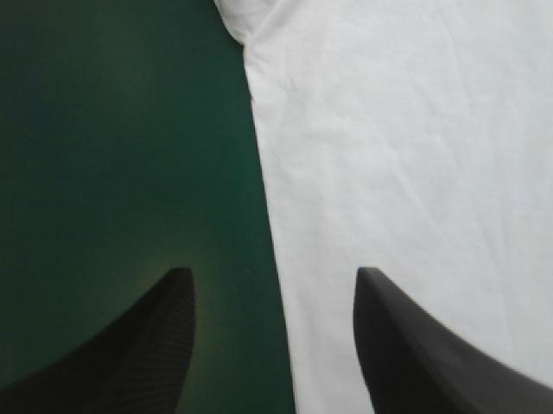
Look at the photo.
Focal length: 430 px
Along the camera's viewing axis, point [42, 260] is 30.1 cm out.
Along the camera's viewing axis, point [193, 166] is 28.6 cm out.
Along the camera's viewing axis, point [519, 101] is 25.7 cm out.
